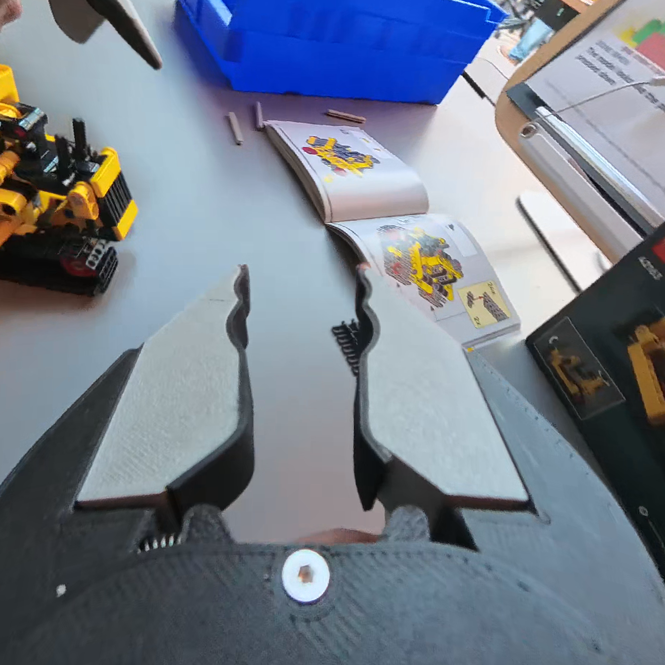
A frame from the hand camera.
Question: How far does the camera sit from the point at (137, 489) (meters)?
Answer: About 0.063 meters

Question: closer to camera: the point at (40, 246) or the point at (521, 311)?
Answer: The point at (40, 246)

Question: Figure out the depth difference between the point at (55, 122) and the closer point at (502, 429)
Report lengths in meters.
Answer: About 0.155 meters

